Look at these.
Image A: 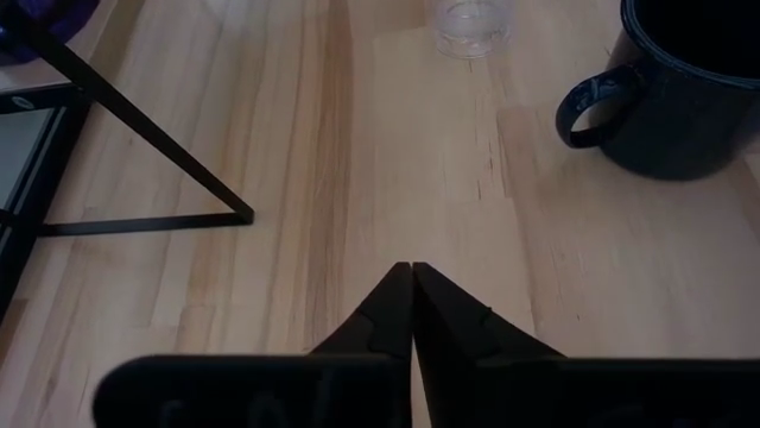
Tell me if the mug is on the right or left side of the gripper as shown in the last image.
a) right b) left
a
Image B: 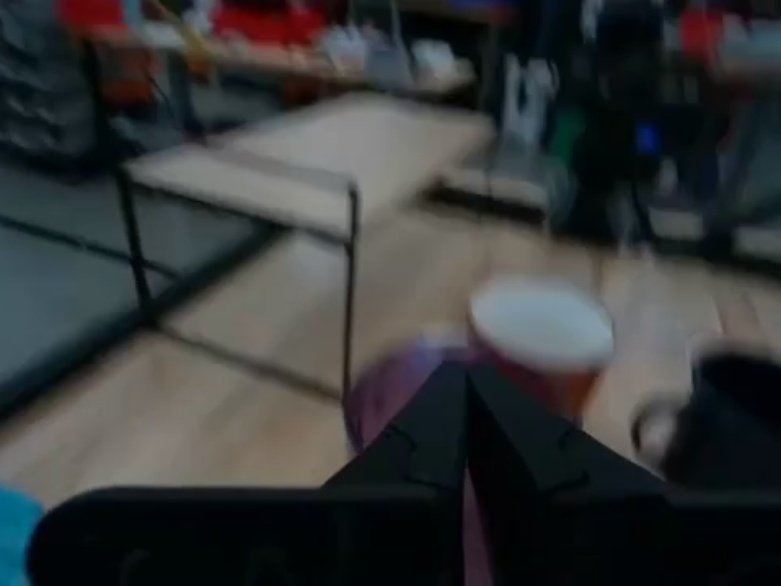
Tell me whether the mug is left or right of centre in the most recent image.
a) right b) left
a
